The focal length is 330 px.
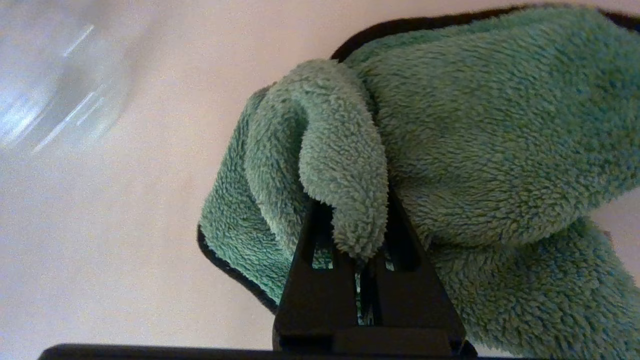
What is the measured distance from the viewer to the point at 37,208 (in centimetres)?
22.6

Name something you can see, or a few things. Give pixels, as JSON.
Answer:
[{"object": "cloth", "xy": [475, 150]}]

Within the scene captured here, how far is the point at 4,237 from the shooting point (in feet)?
0.77

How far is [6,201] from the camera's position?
23.2cm

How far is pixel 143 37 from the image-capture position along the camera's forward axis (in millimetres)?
192

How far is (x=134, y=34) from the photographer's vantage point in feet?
0.63
